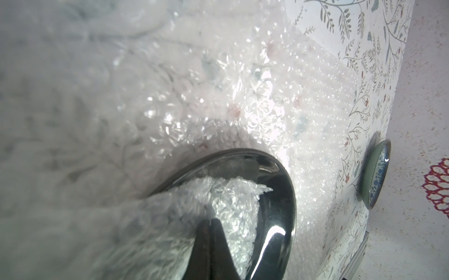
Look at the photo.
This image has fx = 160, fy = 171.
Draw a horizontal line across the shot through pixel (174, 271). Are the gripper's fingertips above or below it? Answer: In the shot, the gripper's fingertips are above pixel (174, 271).
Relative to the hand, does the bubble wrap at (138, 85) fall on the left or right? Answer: That's left.
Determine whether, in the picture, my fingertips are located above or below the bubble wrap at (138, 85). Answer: The fingertips appear below the bubble wrap at (138, 85) in the picture.
